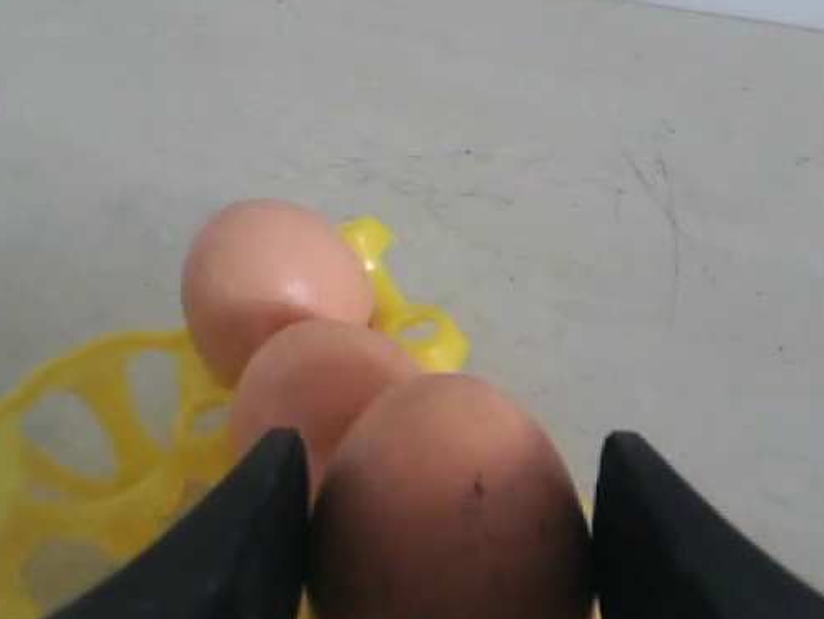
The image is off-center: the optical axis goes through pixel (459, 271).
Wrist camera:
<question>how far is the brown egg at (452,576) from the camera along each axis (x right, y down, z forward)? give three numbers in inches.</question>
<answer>(0.0, 1.4, 3.8)</answer>
